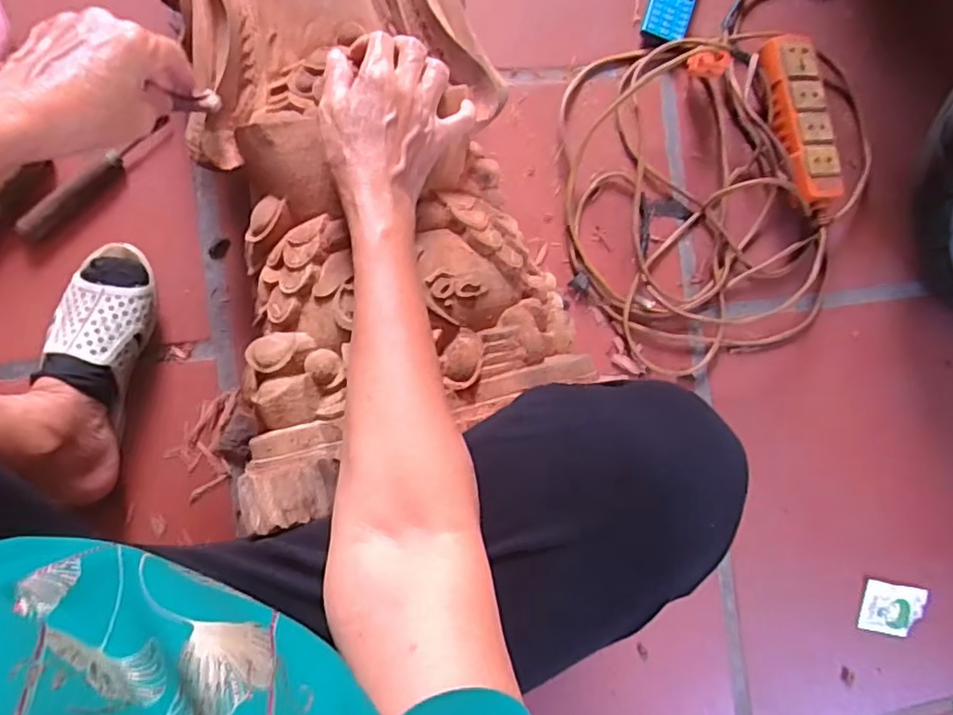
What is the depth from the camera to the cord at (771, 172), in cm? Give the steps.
Opposite edges: (698, 36), (698, 377)
Physical size parallel to the image plane ~ 37.8 cm
Apparent size = 377 - 36 = 341 px
Focal length ~ 610 px
Depth = focal length * physical size / apparent size = 610 * 37.8 / 341 = 67.6 cm
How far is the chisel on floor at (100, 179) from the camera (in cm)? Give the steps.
Opposite edges: (19, 237), (169, 117)
Physical size parallel to the image plane ~ 18.6 cm
Apparent size = sqrt((169 - 19)**2 + (237 - 117)**2) = 192 px
Depth = focal length * physical size / apparent size = 610 * 18.6 / 192 = 59.1 cm
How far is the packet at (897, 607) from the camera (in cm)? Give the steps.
Opposite edges: (860, 602), (923, 615)
Physical size parallel to the image plane ~ 7.8 cm
Apparent size = sqrt((923 - 860)**2 + (615 - 602)**2) = 64 px
Depth = focal length * physical size / apparent size = 610 * 7.8 / 64 = 74.3 cm
